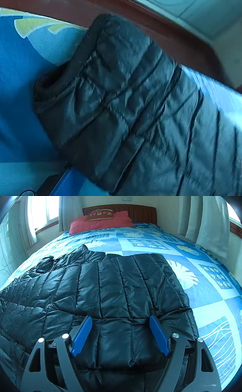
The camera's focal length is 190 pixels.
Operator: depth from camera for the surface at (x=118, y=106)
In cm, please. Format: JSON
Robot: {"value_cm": 13.8}
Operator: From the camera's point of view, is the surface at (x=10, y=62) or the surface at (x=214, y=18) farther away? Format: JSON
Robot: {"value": "surface at (x=214, y=18)"}
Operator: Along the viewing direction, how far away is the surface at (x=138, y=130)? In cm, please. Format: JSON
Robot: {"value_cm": 14.0}
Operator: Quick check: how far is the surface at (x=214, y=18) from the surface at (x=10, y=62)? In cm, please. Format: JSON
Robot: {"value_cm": 211.9}
